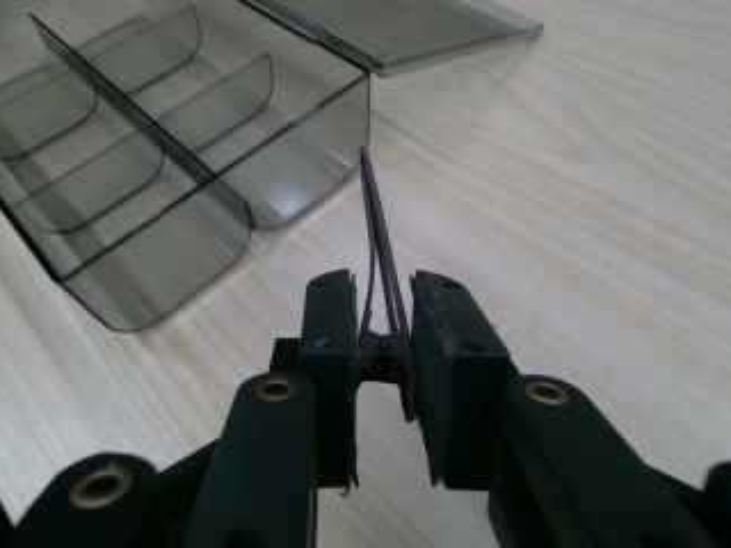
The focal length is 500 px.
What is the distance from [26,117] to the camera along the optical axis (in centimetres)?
20.7

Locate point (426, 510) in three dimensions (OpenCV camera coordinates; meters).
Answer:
(0.017, 0.068, 0.143)

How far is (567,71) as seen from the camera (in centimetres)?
24.2

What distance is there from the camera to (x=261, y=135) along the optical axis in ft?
0.73

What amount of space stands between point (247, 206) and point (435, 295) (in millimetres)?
103

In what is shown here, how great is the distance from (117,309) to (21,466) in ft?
0.19

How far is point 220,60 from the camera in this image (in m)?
0.25

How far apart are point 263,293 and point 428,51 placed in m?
0.16

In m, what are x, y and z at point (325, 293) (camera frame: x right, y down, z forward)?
(-0.007, 0.004, 0.091)

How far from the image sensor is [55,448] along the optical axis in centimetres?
15.2

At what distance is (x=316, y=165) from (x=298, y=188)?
0.01 metres

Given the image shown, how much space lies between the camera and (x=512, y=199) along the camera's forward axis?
0.661 feet

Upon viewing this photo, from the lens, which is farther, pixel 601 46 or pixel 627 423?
pixel 601 46

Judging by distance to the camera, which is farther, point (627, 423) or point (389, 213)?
point (389, 213)

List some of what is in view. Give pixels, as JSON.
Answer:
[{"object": "thin dark toothed strip", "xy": [375, 234]}]

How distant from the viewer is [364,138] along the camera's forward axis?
0.20m

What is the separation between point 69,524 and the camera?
0.05 meters

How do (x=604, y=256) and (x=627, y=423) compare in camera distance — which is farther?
(x=604, y=256)
